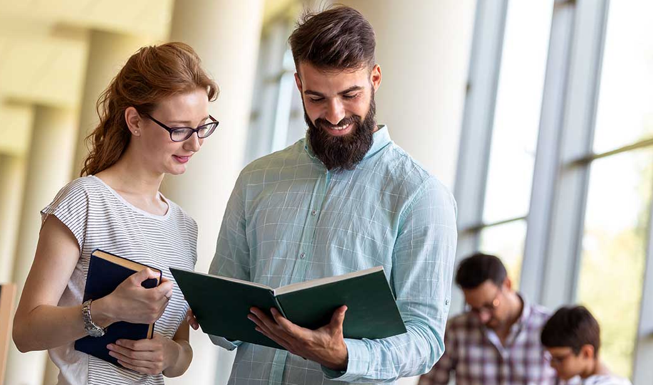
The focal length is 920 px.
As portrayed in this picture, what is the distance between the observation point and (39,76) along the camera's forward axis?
48.2 feet

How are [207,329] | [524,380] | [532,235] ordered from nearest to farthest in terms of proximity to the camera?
[207,329] < [524,380] < [532,235]

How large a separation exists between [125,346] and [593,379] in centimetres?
242

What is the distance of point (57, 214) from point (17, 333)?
0.33m

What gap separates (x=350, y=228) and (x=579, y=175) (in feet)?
13.5

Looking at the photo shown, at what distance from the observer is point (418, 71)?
4.48m

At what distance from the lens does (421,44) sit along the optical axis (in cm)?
452

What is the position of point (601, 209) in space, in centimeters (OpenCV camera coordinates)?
(176, 11, 586)

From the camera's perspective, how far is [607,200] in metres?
5.83

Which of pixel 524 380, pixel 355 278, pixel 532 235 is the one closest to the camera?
pixel 355 278

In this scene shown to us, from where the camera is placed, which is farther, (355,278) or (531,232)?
(531,232)

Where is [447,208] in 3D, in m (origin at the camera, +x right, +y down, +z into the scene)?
(0.31, 0.04, 2.35)

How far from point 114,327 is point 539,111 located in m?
4.83

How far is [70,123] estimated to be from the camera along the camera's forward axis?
54.7 feet

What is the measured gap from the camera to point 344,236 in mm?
2351

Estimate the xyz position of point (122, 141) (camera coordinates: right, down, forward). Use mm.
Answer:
(-568, -142, 2558)

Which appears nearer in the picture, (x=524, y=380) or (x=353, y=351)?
(x=353, y=351)

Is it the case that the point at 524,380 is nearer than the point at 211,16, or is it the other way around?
the point at 524,380

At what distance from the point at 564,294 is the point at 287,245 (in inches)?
163

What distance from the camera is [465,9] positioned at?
4726 mm

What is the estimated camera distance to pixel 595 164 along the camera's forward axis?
5.99 metres

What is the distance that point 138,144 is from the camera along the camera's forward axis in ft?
8.30

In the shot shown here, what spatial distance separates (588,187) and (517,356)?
4.40ft
